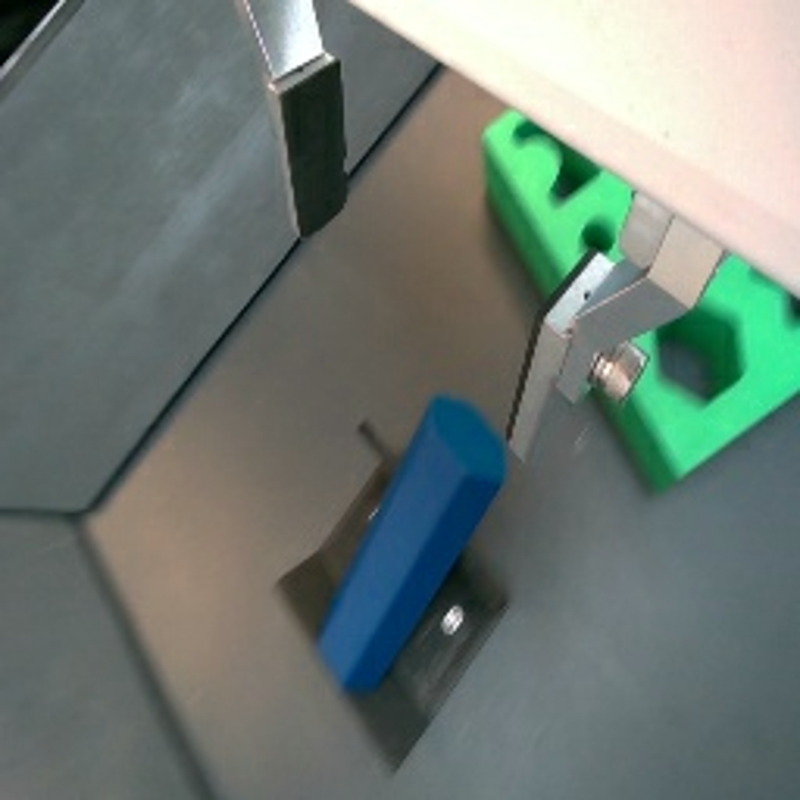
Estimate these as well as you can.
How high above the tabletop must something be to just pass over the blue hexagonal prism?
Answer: ~5.1 inches.
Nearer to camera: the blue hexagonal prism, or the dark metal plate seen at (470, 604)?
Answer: The blue hexagonal prism.
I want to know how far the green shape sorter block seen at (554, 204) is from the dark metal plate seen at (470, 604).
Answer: ~8.6 inches.
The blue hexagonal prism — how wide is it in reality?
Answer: ~1.8 inches.
